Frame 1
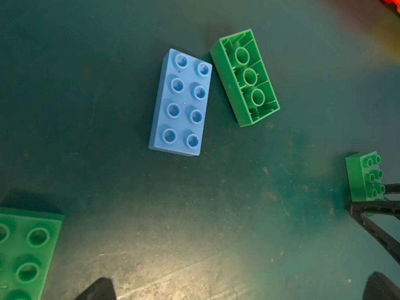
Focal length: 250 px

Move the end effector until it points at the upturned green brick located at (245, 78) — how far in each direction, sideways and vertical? right: 1 centimetre; up: 4 centimetres
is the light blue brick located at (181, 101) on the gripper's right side no
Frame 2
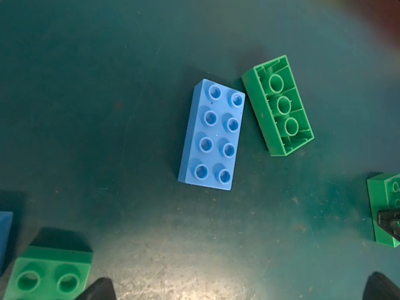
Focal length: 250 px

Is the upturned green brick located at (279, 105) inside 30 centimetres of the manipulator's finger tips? yes
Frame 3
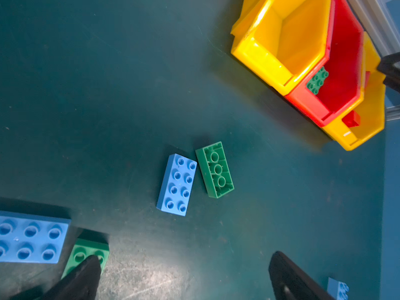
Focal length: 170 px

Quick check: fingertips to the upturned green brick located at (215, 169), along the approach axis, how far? 14 centimetres
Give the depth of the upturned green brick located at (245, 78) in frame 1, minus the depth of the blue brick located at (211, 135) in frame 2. 4 centimetres
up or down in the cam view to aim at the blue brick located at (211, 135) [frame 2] up
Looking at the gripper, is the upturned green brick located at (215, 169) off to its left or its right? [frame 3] right
